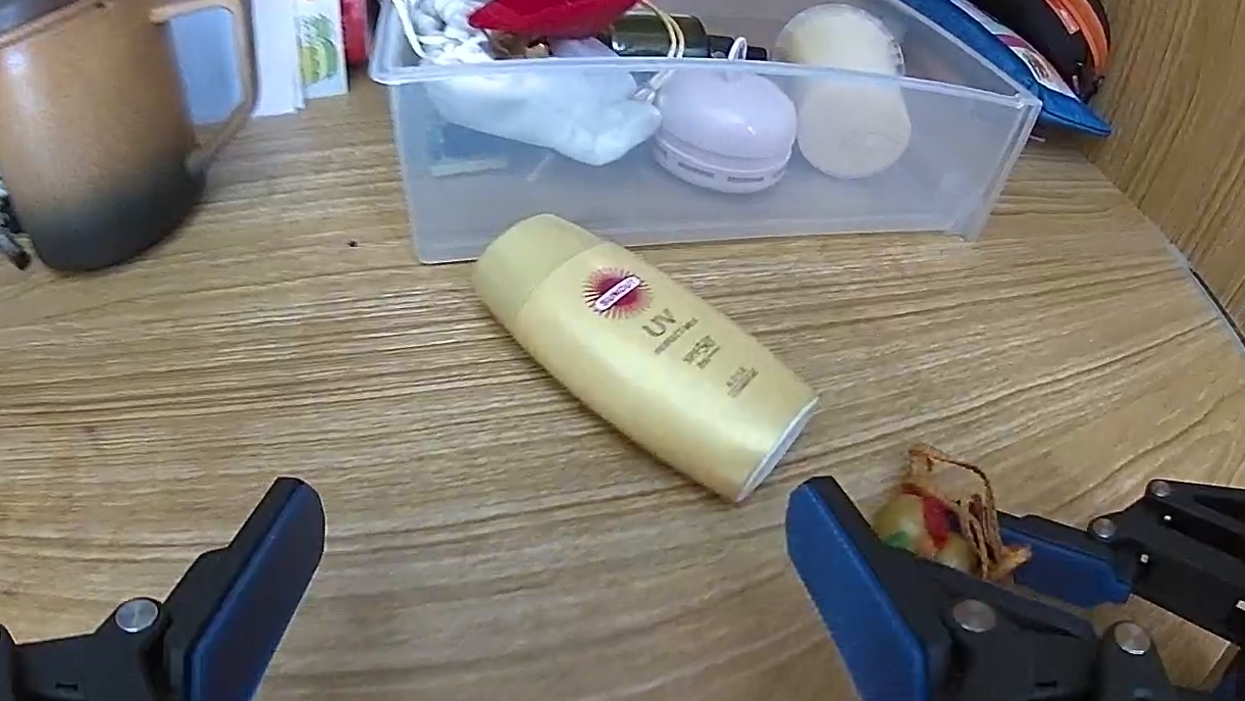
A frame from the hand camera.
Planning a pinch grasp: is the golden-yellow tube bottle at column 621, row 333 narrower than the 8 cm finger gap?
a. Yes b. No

a.

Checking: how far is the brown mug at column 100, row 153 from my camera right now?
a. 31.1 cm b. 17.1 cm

b.

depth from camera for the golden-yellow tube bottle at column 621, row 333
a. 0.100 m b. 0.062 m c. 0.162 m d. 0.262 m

c.

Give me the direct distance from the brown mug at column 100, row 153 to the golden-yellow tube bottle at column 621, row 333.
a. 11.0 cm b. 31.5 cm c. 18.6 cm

c.

